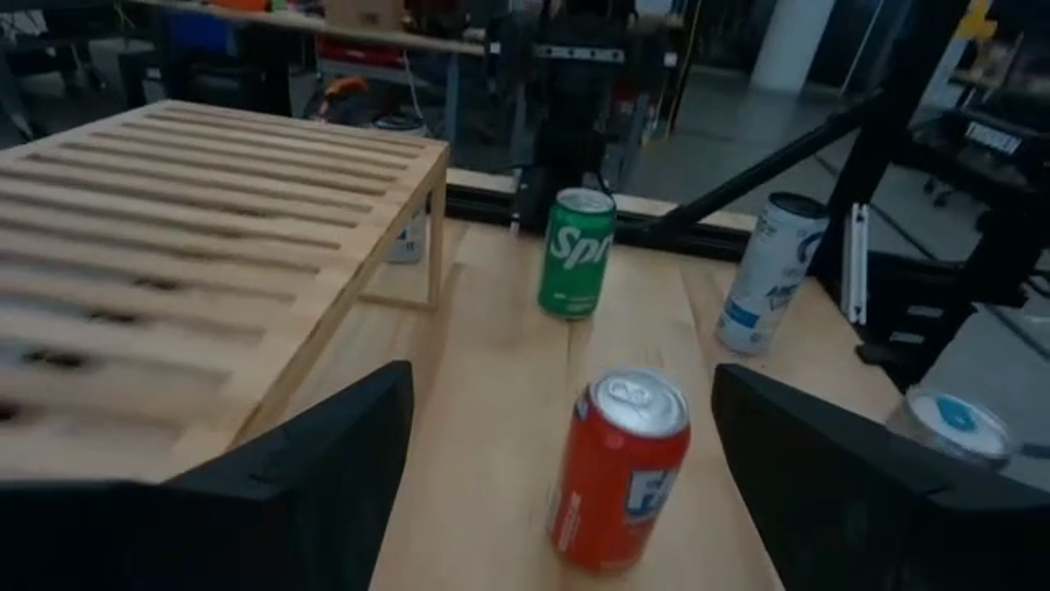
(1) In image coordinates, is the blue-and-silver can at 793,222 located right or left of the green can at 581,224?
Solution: Right
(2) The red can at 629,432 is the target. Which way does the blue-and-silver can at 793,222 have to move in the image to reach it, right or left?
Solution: Left
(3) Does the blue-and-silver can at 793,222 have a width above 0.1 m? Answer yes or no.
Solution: No
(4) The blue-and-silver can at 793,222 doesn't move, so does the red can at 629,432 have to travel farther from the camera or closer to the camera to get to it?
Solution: Farther
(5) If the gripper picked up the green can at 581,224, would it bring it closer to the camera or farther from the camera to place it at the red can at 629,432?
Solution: Closer
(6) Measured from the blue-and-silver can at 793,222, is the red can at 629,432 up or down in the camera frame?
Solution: Down
